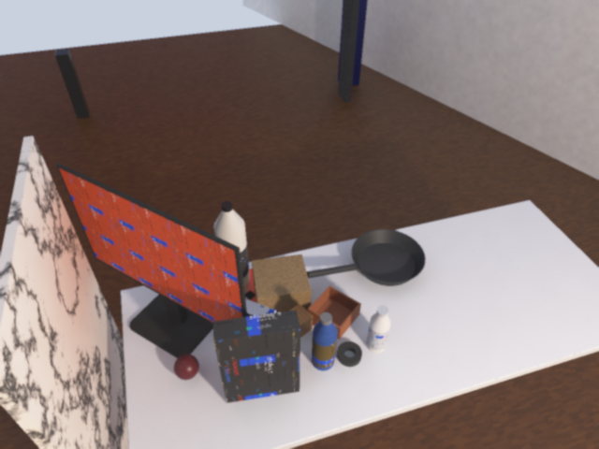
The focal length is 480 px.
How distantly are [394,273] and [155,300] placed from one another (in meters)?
0.76

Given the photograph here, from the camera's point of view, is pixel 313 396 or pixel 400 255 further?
pixel 400 255

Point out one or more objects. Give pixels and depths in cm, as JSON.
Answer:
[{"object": "monitor", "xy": [161, 263], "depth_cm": 120.5}, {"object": "ball", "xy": [186, 367], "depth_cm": 123.7}, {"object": "box", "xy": [282, 282], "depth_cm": 139.6}]

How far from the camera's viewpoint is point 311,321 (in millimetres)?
1361

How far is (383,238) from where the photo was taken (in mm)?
1648

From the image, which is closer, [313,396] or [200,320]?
[313,396]

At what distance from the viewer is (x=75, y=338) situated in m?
1.10

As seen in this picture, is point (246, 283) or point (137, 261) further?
point (246, 283)

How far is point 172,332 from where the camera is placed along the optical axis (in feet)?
4.51

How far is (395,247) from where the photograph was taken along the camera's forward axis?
5.371ft

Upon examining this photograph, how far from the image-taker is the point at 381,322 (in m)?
1.26

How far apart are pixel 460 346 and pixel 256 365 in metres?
0.60

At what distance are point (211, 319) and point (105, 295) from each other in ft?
5.27

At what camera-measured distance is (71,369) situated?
1024mm

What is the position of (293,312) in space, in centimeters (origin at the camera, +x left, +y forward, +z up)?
(1.4, 109.3, -20.2)

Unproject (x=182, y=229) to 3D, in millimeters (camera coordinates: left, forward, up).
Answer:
(258, 1050, -11)

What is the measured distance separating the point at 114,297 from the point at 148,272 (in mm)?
1475

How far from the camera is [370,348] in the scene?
133.8 centimetres
